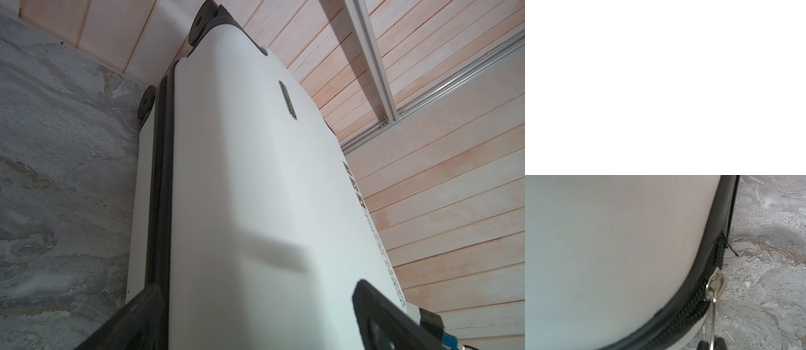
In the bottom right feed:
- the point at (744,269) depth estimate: 8.0 inches
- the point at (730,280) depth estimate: 7.9 inches
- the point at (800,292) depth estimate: 7.1 inches
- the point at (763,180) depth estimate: 10.1 inches
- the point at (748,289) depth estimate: 7.6 inches
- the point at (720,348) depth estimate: 3.3 inches
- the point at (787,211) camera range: 8.9 inches
